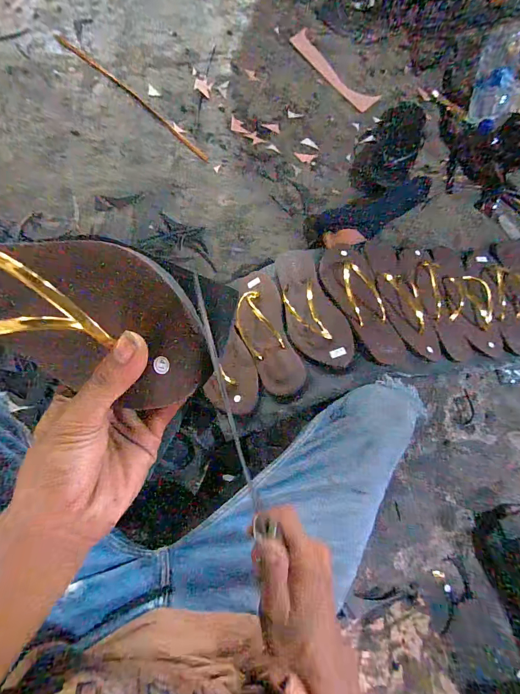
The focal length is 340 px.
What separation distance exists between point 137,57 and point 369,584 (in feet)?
4.017

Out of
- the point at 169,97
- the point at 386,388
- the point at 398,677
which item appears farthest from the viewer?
the point at 169,97

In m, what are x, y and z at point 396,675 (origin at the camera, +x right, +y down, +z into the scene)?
(0.233, 0.561, 0.588)

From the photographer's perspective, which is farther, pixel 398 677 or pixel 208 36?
pixel 208 36

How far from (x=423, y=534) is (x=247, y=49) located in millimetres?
1158

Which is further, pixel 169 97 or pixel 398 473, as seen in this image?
pixel 169 97

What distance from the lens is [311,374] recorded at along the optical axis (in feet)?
1.806

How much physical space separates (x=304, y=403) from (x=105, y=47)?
0.942 meters

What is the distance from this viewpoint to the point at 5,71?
0.774 m

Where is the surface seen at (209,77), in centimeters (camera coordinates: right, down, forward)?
(-11.9, -63.3, 80.9)

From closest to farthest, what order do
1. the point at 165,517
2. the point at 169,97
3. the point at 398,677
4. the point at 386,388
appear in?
the point at 165,517 < the point at 386,388 < the point at 398,677 < the point at 169,97

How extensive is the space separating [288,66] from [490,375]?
855 millimetres

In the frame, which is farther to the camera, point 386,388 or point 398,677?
point 398,677

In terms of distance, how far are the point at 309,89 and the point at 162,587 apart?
3.362ft

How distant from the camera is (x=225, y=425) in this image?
0.533 metres

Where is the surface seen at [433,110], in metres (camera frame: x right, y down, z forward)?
(0.430, -0.586, 0.855)

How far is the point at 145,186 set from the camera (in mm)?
747

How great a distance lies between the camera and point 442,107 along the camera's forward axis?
850mm

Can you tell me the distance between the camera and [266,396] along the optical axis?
1.819 ft

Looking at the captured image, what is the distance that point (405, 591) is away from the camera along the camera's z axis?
0.626m

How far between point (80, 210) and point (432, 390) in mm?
809

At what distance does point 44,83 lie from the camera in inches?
30.49

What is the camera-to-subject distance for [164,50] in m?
0.817
